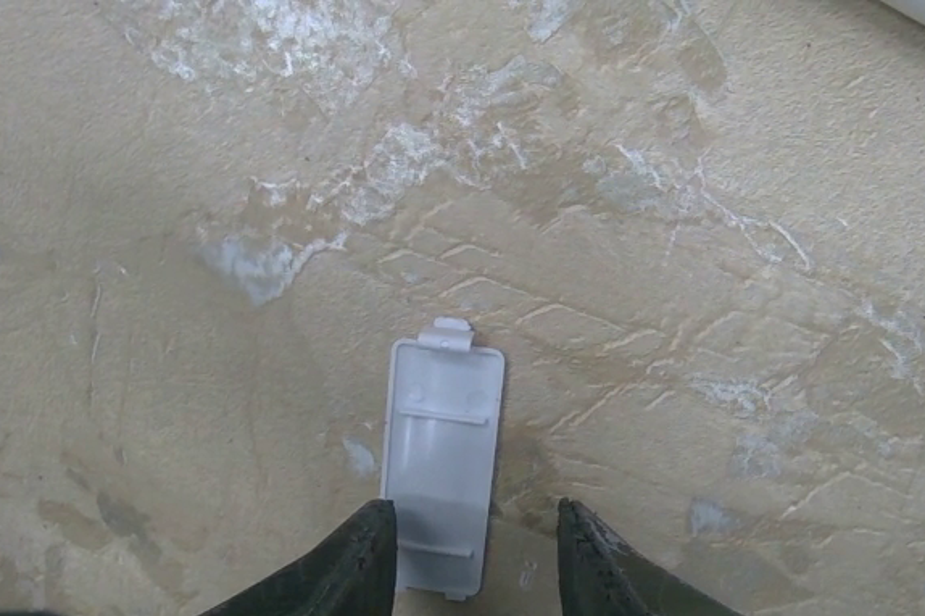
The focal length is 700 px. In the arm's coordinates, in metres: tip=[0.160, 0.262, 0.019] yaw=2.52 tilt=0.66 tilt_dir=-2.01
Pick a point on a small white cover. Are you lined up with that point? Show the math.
Small white cover: pixel (445, 379)
Going straight down, the gripper lands at: (480, 511)
Offset right in the image ≈ -0.007 m
Offset up in the image ≈ 0.029 m
Image right, in the arm's axes = (cos(yaw), sin(yaw)) = (cos(2.52), sin(2.52)) = (-0.813, 0.582)
Image up, in the arm's axes = (-sin(yaw), cos(yaw)) = (-0.582, -0.813)
Move = offset right · image right + offset up · image up = -0.007 · (-0.813, 0.582) + 0.029 · (-0.582, -0.813) = (-0.011, -0.028) m
New position = tip + move = (0.160, 0.262) + (-0.011, -0.028) = (0.149, 0.234) m
Length of the move = √((-0.011)² + (-0.028)²) = 0.030 m
Lined up (within 0.02 m)? 0.030 ≥ 0.02, so no
